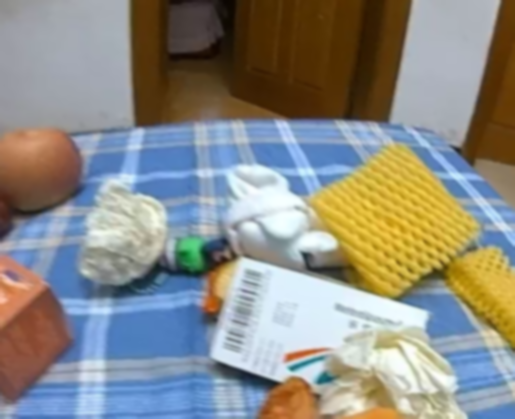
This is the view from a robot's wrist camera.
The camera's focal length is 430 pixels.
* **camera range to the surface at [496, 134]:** 1863 millimeters
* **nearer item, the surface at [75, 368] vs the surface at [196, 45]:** the surface at [75, 368]
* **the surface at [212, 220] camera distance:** 300 millimeters
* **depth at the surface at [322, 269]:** 245 millimeters
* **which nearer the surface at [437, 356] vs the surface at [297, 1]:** the surface at [437, 356]
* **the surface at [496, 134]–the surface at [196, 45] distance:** 2295 millimeters
